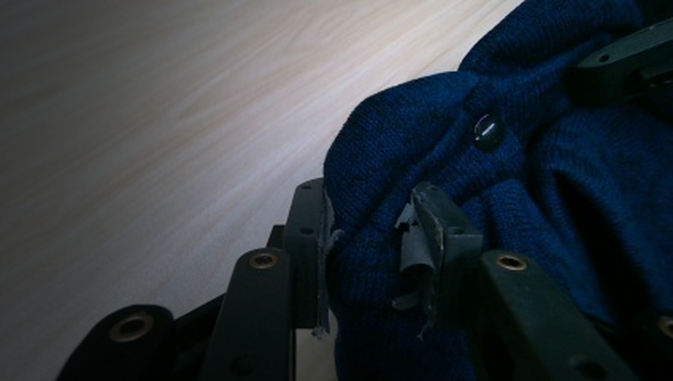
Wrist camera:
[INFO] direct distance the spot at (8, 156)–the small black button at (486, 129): 20.9 centimeters
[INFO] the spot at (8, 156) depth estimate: 16.3 centimeters
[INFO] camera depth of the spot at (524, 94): 10.6 centimeters
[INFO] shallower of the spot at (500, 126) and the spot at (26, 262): the spot at (500, 126)
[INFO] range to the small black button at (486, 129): 9.8 centimeters
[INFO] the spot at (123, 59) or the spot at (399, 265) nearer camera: the spot at (399, 265)
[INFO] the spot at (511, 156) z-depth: 10.2 centimeters
